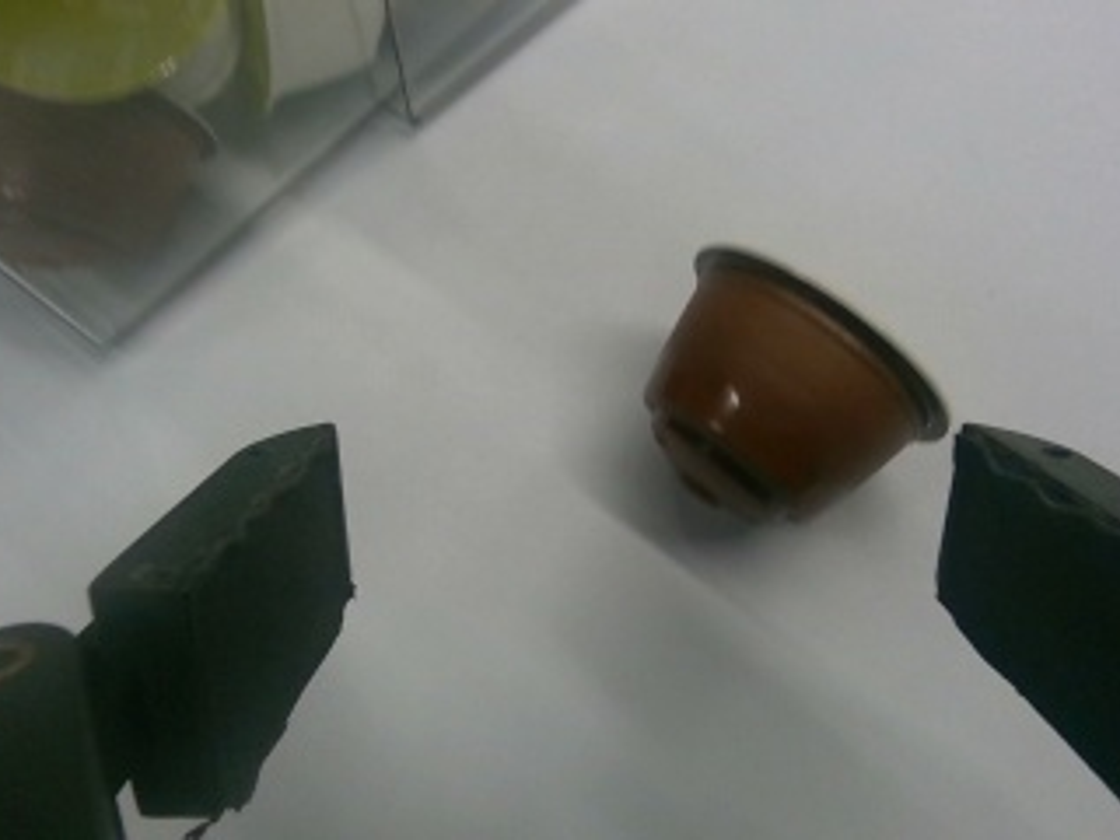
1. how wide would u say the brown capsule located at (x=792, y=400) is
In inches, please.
1.6 inches.
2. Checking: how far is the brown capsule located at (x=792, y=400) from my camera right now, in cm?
11.7 centimetres.
